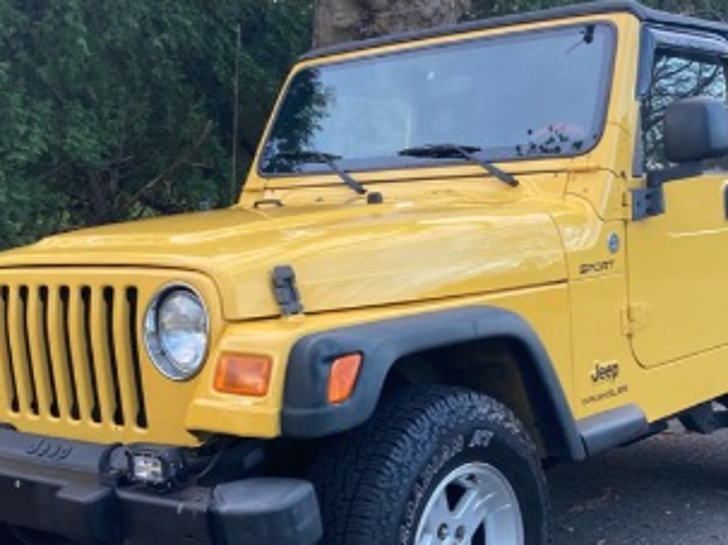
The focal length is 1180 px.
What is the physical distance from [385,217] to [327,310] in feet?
2.21

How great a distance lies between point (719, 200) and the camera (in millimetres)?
4632

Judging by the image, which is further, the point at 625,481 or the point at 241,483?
the point at 625,481

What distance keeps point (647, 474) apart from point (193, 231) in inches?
123

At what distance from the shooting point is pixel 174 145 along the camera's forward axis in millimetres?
11215

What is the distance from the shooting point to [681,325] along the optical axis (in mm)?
4378

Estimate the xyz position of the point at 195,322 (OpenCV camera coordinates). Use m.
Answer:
(-0.43, 0.13, 3.03)

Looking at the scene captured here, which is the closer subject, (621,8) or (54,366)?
(54,366)

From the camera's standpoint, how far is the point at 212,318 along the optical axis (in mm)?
2981

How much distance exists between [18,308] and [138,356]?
52 centimetres

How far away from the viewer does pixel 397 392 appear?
131 inches

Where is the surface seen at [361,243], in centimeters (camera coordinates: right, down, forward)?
(-1, -8, 324)

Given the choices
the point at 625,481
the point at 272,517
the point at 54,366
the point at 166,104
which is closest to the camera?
the point at 272,517

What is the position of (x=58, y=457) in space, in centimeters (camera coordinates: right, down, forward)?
(-84, 51, 325)

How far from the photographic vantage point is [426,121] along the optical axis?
4.45 metres

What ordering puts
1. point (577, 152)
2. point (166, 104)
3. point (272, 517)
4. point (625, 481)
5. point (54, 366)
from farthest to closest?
point (166, 104) > point (625, 481) > point (577, 152) > point (54, 366) > point (272, 517)

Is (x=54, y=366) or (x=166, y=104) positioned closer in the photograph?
(x=54, y=366)

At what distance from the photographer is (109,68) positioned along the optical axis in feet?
33.4

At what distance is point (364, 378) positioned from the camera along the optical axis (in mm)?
2922

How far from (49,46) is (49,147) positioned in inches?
33.7

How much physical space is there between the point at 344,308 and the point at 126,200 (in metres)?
8.31

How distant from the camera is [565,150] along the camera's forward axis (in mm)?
4075

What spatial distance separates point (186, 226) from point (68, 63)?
6.08 metres
